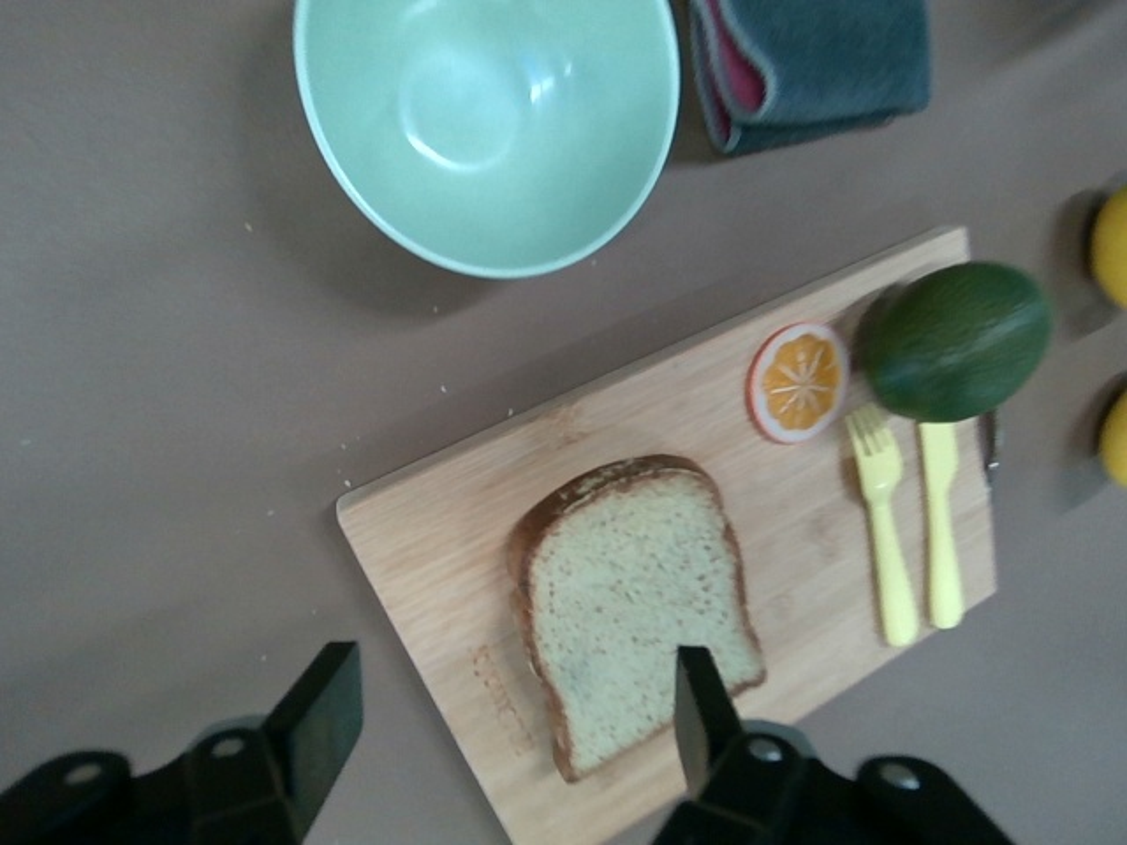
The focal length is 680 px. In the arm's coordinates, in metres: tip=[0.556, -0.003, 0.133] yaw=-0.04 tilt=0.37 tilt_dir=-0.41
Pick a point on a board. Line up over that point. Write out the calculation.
Board: at (441, 546)
Going straight down, the gripper lands at: (433, 503)
Offset right in the image ≈ 0.002 m
Offset up in the image ≈ -0.020 m
Image right, in the arm's axes = (cos(yaw), sin(yaw)) = (cos(-0.04), sin(-0.04)) = (0.999, -0.040)
Image up, in the arm's axes = (-sin(yaw), cos(yaw)) = (0.040, 0.999)
Move = offset right · image right + offset up · image up = 0.002 · (0.999, -0.040) + (-0.020) · (0.040, 0.999) = (0.001, -0.020) m
Goal = tip + move = (0.556, -0.003) + (0.001, -0.020) = (0.557, -0.023) m
Length of the move = √(0.001² + (-0.020)²) = 0.02002 m
Lined up before the move (within 0.02 m)? 0.02002 ≥ 0.02, so no
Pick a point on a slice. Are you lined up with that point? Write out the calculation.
Slice: at (633, 606)
Going straight down, the gripper lands at: (433, 503)
Offset right in the image ≈ 0.086 m
Offset up in the image ≈ -0.061 m
Image right, in the arm's axes = (cos(yaw), sin(yaw)) = (cos(-0.04), sin(-0.04)) = (0.999, -0.040)
Image up, in the arm's axes = (-sin(yaw), cos(yaw)) = (0.040, 0.999)
Move = offset right · image right + offset up · image up = 0.086 · (0.999, -0.040) + (-0.061) · (0.040, 0.999) = (0.083, -0.064) m
Goal = tip + move = (0.556, -0.003) + (0.083, -0.064) = (0.639, -0.067) m
Length of the move = √(0.083² + (-0.064)²) = 0.105 m
Lined up (within 0.02 m)? 0.105 ≥ 0.02, so no
